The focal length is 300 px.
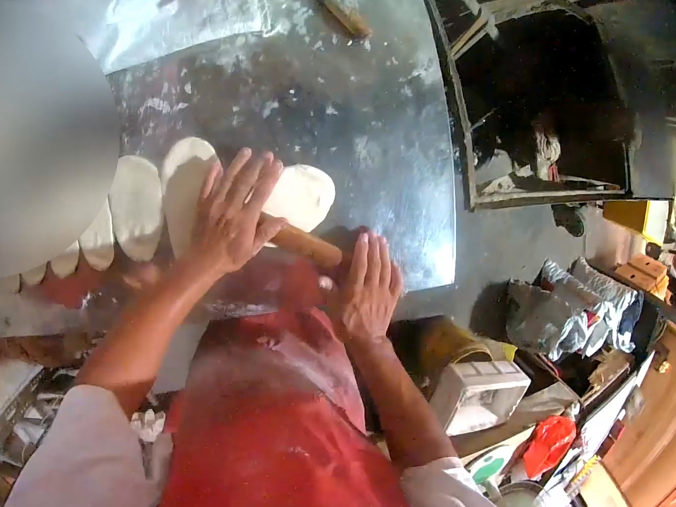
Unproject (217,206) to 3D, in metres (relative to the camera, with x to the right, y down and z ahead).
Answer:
(-0.149, -0.060, 0.354)

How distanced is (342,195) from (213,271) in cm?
21.4

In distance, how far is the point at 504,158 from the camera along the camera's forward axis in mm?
1159

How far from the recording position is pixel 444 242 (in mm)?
486

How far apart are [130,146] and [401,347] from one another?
1371mm

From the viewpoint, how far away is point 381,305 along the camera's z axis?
436 mm

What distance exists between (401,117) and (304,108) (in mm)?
147

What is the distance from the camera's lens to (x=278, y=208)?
40.9 centimetres

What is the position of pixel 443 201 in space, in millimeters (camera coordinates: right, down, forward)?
(173, -87, 469)

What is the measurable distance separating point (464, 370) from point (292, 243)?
0.936 meters

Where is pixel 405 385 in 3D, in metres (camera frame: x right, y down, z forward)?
(0.102, 0.186, 0.397)

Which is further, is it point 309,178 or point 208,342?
point 208,342

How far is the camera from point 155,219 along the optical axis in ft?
1.233

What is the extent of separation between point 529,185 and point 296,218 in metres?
0.697

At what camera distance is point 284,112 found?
15.47 inches

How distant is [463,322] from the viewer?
4.737 ft

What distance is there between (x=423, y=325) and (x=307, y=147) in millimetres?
1173

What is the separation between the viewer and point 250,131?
0.391 metres

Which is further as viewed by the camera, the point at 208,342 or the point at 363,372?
the point at 208,342

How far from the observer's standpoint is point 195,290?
33.9 cm
